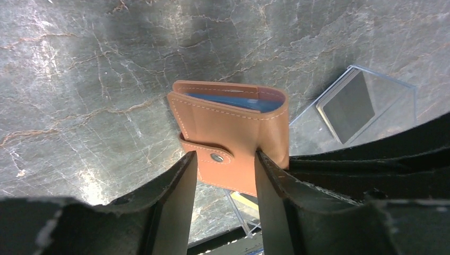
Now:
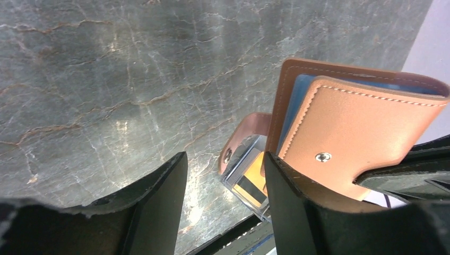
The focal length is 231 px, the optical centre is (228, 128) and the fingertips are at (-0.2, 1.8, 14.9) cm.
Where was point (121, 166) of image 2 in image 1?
[106, 166]
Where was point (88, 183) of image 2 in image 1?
[74, 179]
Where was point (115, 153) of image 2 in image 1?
[98, 155]
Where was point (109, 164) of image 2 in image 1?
[93, 164]
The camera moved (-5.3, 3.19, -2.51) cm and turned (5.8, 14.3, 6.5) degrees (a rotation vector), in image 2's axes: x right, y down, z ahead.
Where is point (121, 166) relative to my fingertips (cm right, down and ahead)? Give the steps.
Same point in image 1: (106, 166)
Lens distortion: small
Without the rotation = (106, 166) rotated by (-5.8, -14.3, -6.5) degrees = (22, 221)
Disparity in x = 22 - 121 = -99 px
Pixels from centre = 22 - 228 = -206 px
Depth = (focal length × move right - pixels from centre × move ahead) / disparity = (231 × (-5.3) - (-206) × (-2.51)) / (-99) = (-1224.3 - 517.06) / (-99) = -1741.36 / (-99) = 17.6 cm
Right of the camera = (x - centre x) × depth / focal length = (121 - 228) × 17.6 / 231 = -8.2 cm
Down from the camera = (y - centre y) × depth / focal length = (166 - 128) × 17.6 / 231 = 2.9 cm
Offset = (right, down, depth) - fingertips = (-8.2, 2.9, 17.6) - (-0.2, 1.8, 14.9) = (-8.0, 1.1, 2.7) cm
Would closing now pinch that exact spot? no
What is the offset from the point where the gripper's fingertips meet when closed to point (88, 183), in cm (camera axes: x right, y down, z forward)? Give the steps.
Same point in image 1: (74, 179)
Lens distortion: small
Without the rotation = (74, 179) rotated by (-5.8, -14.3, -6.5) degrees = (-26, 246)
Disparity in x = -26 - 88 = -114 px
Pixels from centre = -26 - 228 = -254 px
Depth = (focal length × move right - pixels from centre × move ahead) / disparity = (231 × (-5.3) - (-254) × (-2.51)) / (-114) = (-1224.3 - 637.54) / (-114) = -1861.84 / (-114) = 16.3 cm
Right of the camera = (x - centre x) × depth / focal length = (88 - 228) × 16.3 / 231 = -9.9 cm
Down from the camera = (y - centre y) × depth / focal length = (183 - 128) × 16.3 / 231 = 3.9 cm
Offset = (right, down, depth) - fingertips = (-9.9, 3.9, 16.3) - (-0.2, 1.8, 14.9) = (-9.7, 2.1, 1.4) cm
Would closing now pinch that exact spot? no
